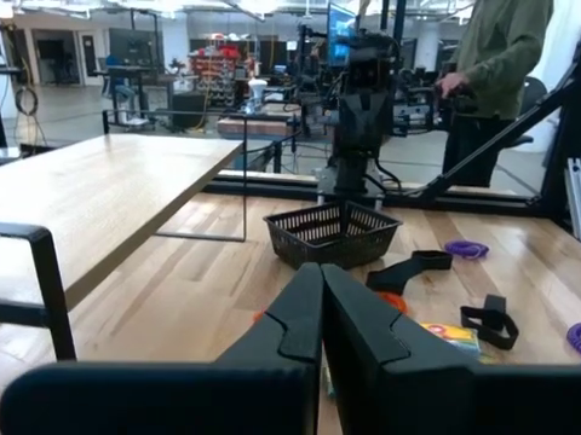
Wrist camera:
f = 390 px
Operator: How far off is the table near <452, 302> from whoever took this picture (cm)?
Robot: 52.2
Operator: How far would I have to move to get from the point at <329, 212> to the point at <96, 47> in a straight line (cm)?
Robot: 404.9
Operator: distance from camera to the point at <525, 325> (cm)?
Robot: 48.0
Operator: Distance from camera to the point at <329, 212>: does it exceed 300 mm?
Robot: yes
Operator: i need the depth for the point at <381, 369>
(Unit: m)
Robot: 0.060
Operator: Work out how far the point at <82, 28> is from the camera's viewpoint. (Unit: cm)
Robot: 372.1
